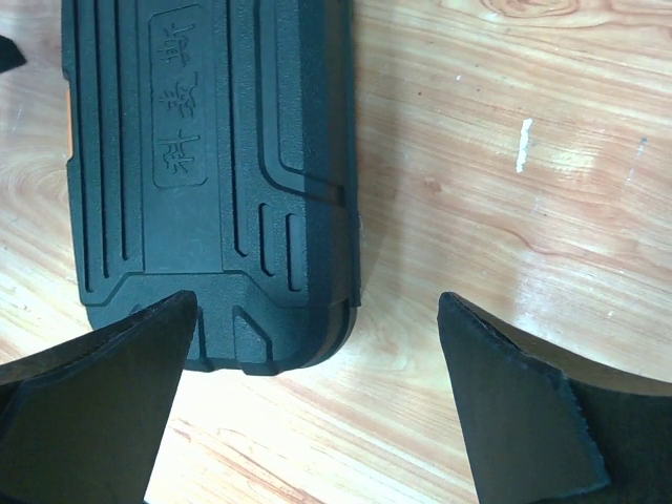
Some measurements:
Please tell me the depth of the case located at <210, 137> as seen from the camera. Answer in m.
Its depth is about 0.177 meters.

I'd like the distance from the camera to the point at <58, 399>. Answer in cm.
I'd say 7.6 centimeters.

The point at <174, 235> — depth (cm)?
The depth is 18.3 centimeters.

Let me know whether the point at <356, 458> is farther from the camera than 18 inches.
no

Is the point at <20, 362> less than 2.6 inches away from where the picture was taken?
no

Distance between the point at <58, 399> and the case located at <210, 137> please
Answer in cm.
That's roughly 12.7 centimeters.

